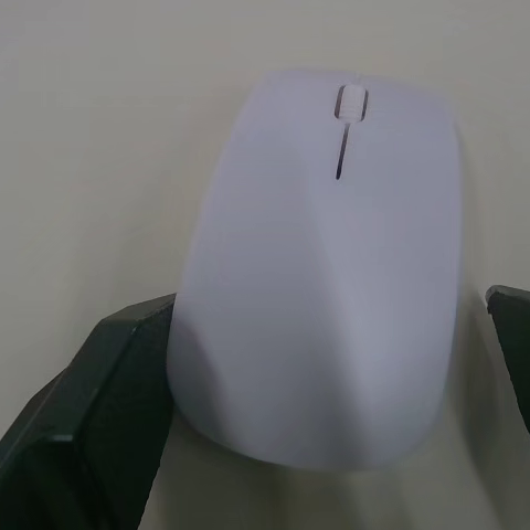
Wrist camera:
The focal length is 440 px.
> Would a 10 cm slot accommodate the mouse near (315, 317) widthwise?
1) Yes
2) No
1)
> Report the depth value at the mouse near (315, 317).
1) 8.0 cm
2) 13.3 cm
1)
